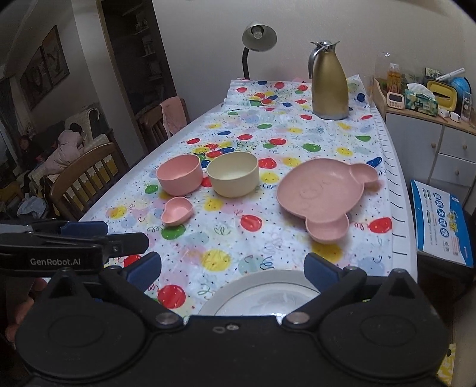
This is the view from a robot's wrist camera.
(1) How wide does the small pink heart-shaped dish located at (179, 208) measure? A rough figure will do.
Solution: It measures about 71 millimetres.
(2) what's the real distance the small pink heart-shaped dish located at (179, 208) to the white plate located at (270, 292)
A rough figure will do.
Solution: Roughly 273 millimetres in a straight line.
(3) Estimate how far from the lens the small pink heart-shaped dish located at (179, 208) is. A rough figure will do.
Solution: About 463 millimetres from the camera.
